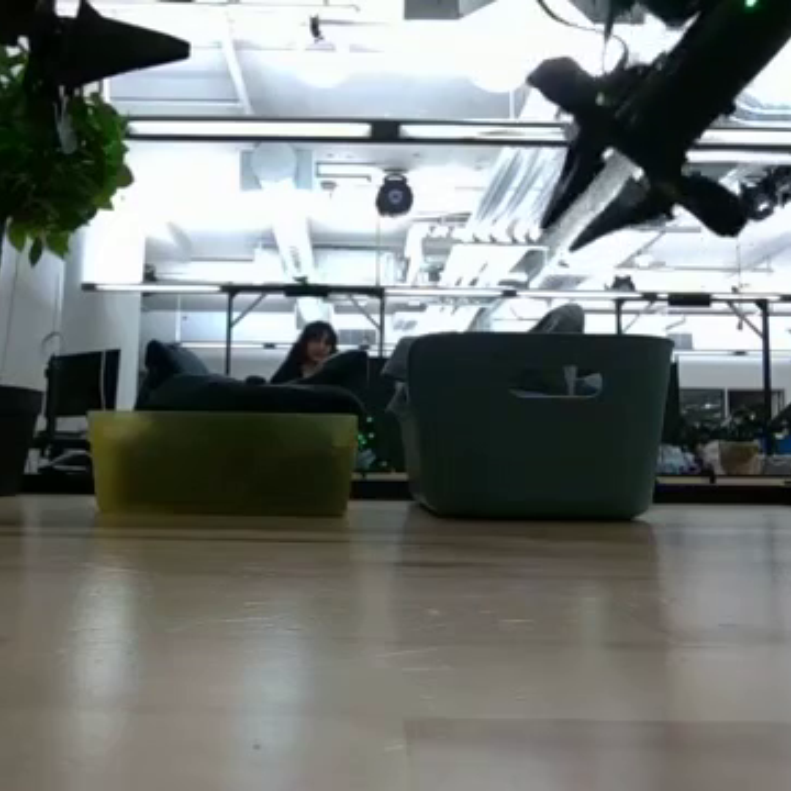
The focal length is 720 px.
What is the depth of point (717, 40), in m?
0.465
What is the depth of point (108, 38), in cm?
43.5
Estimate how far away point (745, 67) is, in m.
0.468
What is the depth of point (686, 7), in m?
0.488
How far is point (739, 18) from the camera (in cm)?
45.6
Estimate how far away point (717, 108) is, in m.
0.485
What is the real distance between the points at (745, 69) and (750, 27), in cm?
2.5
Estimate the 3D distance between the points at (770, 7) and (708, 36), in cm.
3.6
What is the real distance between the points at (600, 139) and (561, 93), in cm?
4.7
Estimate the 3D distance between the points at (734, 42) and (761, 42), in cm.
1.6
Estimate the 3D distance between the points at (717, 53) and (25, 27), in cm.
43.1
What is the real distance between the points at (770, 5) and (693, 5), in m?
0.055
